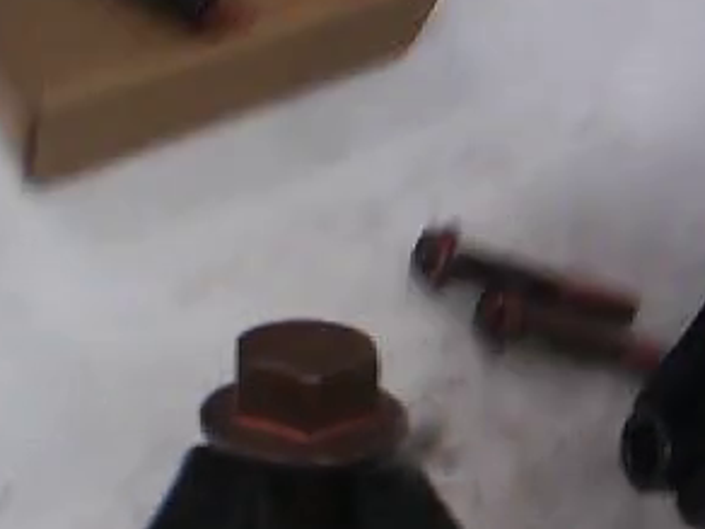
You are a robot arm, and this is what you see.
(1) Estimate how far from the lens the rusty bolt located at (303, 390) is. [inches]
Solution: 4.2 inches
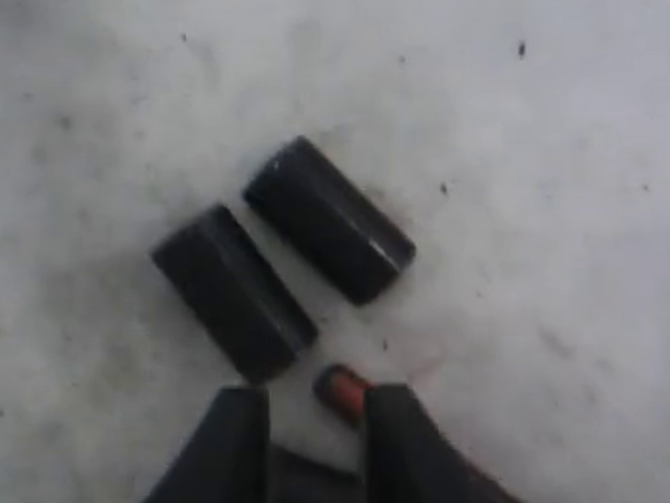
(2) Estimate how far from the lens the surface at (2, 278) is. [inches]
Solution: 7.2 inches
